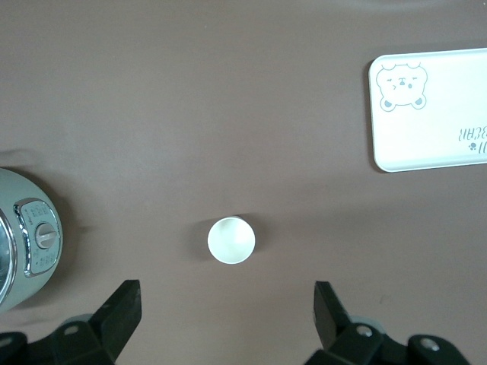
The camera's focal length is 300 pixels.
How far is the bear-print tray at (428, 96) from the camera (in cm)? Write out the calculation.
Real size ≈ 22.3 cm
Edges: (426, 52), (434, 167)
Apparent size = √((434 - 426)² + (167 - 52)²) = 115 px
Depth = focal length × real size / apparent size = 300 × 22.3 / 115 = 58.2 cm
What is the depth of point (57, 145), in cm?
53.5
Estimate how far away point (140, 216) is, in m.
0.55
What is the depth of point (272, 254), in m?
0.57
